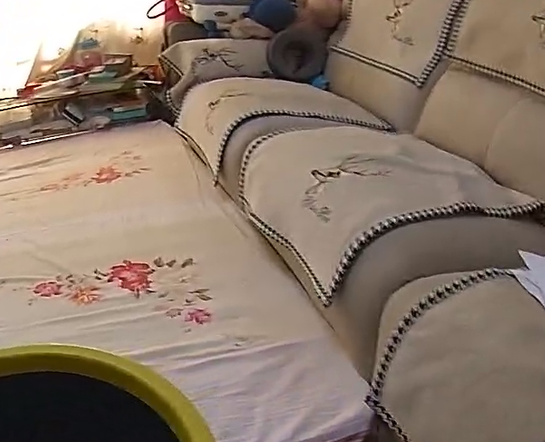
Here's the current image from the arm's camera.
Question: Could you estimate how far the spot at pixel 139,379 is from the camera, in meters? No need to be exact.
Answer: Around 0.28 m.

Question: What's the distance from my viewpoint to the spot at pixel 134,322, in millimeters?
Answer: It's about 1065 mm away.

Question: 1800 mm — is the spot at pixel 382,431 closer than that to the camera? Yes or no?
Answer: yes

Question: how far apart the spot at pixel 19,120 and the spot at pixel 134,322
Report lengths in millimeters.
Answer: Roughly 1678 mm.

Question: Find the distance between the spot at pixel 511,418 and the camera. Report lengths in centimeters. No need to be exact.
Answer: Depth: 57 cm.

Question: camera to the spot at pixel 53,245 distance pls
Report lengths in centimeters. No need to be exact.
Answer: The depth is 137 cm.

